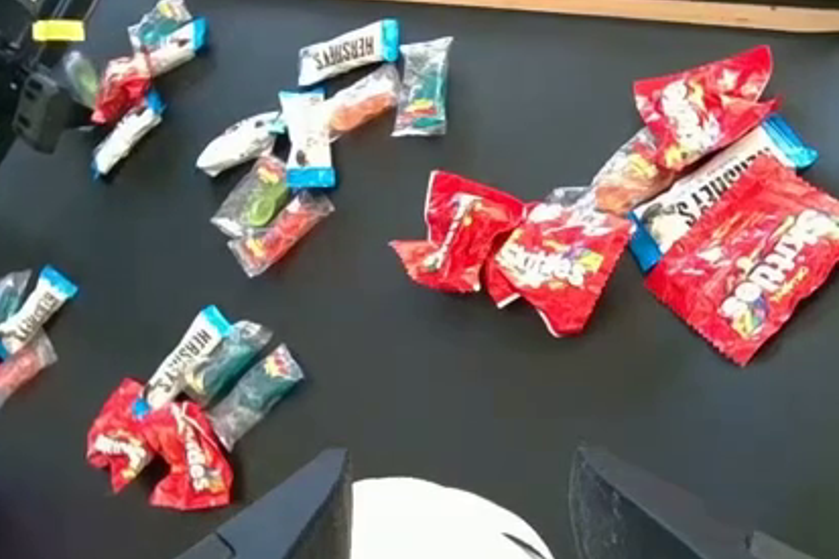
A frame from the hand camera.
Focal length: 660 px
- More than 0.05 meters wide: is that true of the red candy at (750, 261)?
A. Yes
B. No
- A.
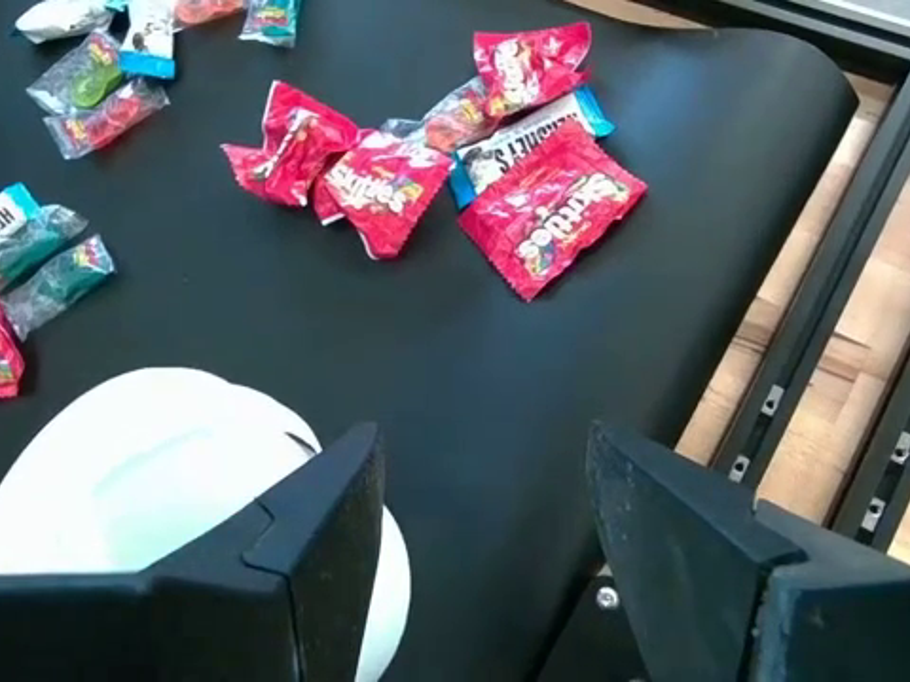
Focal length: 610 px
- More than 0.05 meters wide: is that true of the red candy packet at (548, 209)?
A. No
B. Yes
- B.
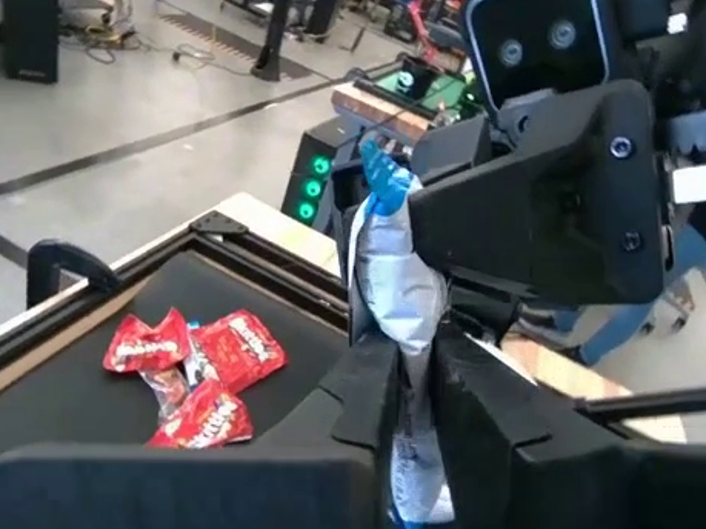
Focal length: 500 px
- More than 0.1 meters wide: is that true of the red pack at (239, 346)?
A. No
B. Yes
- A.
